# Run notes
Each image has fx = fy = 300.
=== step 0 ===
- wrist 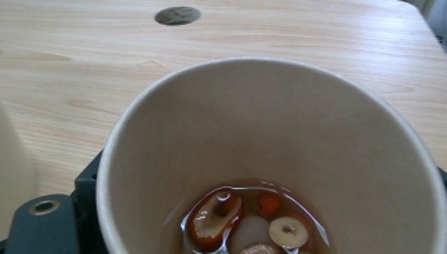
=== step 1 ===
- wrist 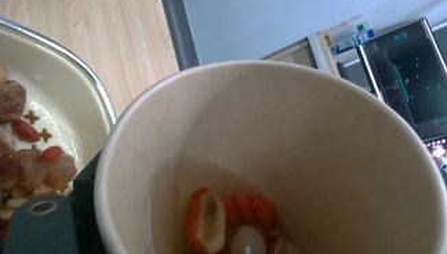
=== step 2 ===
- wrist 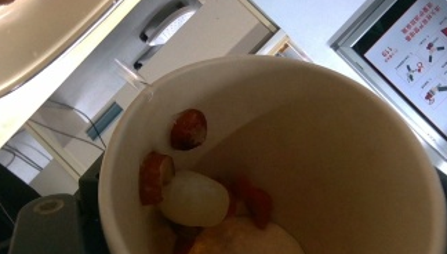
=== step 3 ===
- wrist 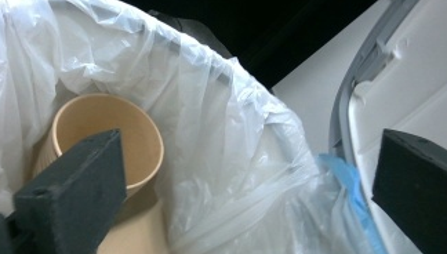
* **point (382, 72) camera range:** 18.6 cm
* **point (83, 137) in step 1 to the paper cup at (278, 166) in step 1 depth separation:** 4.9 cm
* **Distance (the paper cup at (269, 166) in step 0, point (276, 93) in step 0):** 3.6 cm
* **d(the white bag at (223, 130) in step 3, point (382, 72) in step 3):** 11.2 cm
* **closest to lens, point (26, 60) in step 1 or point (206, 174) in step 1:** point (206, 174) in step 1
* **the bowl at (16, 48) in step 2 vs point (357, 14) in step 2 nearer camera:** the bowl at (16, 48) in step 2
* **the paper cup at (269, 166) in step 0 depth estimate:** 12.2 cm
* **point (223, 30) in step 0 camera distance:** 29.2 cm
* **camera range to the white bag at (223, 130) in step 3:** 22.0 cm
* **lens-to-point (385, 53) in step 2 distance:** 139.1 cm
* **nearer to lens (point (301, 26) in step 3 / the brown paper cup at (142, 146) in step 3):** the brown paper cup at (142, 146) in step 3
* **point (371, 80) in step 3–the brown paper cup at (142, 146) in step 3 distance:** 17.0 cm
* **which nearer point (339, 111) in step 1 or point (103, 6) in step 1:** point (339, 111) in step 1
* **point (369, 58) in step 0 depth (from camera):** 24.6 cm
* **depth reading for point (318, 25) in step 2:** 140.5 cm
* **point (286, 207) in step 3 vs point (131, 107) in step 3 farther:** point (131, 107) in step 3
